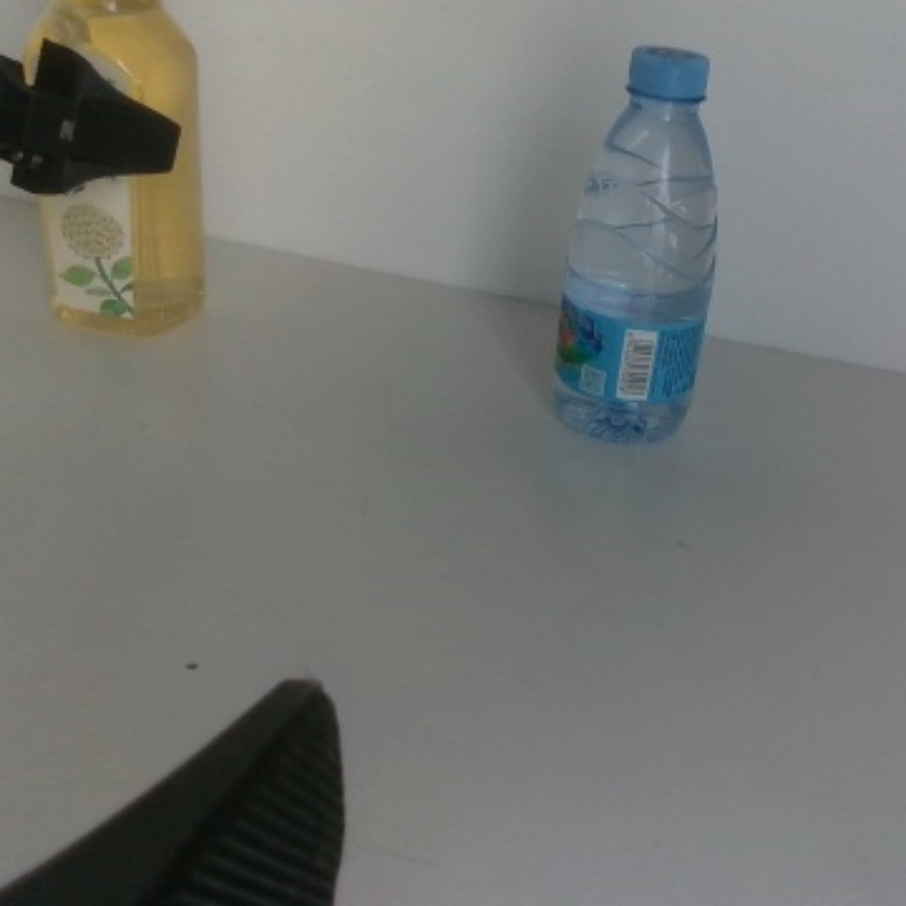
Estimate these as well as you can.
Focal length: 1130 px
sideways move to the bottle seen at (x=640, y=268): 0.018m to the right
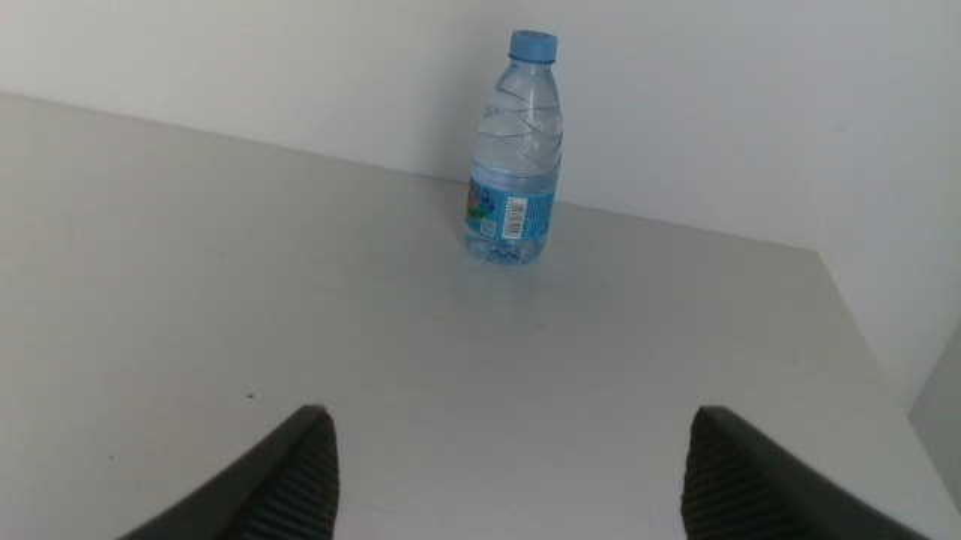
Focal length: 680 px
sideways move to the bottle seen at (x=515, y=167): 0.019m to the right
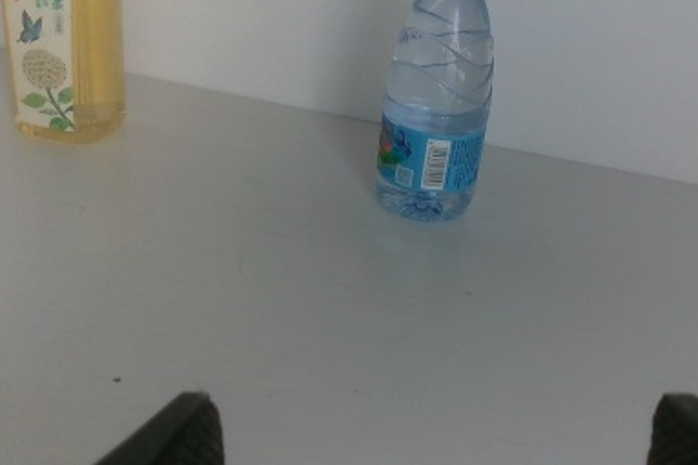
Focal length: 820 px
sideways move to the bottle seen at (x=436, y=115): 0.017m to the right
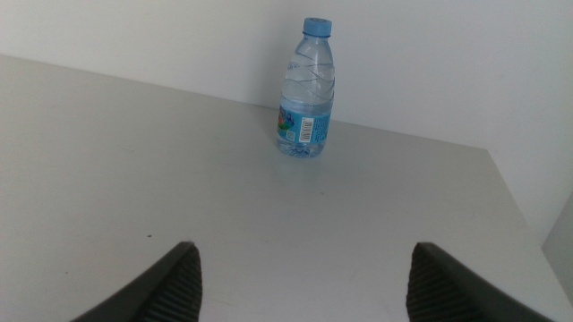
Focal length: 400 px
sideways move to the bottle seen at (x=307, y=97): 0.019m to the right
